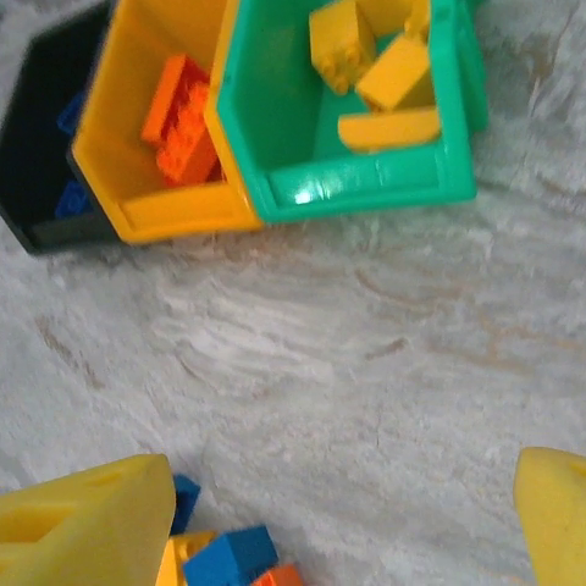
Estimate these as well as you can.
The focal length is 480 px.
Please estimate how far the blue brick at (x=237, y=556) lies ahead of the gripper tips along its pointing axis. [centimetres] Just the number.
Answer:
7.8
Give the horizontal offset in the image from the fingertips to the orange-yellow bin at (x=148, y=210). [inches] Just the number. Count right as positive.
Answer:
-4.8
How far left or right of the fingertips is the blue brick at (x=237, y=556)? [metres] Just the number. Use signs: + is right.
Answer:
-0.048
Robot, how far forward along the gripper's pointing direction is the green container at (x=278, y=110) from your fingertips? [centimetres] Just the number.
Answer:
22.0
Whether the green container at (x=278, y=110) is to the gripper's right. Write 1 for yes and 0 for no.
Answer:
0
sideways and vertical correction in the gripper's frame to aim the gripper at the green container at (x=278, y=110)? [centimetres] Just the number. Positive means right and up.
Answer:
(-3.4, 5.1)
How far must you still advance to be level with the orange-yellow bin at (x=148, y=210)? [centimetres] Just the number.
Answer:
23.1
